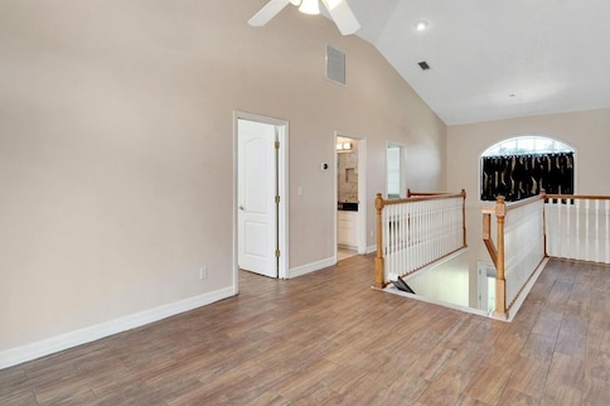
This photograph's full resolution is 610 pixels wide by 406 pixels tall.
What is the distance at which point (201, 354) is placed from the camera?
2584 mm

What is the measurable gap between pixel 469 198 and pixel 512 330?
6.14m

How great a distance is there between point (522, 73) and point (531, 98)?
1156 mm

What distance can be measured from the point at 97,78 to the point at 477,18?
4904 mm

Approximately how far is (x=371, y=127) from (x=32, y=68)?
4.68 m

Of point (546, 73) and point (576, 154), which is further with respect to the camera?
point (576, 154)

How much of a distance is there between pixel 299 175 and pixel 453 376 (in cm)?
286

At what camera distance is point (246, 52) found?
3.72 m

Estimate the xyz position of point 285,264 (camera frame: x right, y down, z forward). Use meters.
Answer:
(-0.26, 0.77, 4.39)

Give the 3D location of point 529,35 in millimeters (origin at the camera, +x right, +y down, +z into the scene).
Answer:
(3332, -2489, 4955)

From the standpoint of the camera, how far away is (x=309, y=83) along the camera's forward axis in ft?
14.9

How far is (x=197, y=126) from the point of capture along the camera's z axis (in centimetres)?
335

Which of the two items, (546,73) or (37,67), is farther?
(546,73)

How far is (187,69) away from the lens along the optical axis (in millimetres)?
3225

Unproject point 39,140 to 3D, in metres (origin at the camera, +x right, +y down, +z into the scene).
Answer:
(-1.97, -0.47, 2.44)

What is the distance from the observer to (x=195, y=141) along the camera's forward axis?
132 inches

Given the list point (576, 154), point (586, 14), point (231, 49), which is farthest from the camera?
point (576, 154)

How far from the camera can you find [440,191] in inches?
335

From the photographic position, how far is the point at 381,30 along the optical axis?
5312 mm

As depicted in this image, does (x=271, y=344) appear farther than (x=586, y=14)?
No

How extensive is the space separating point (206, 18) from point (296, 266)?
3113 millimetres

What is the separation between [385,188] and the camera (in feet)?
20.5

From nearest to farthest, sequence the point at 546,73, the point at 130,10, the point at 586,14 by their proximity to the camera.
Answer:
the point at 130,10 < the point at 586,14 < the point at 546,73
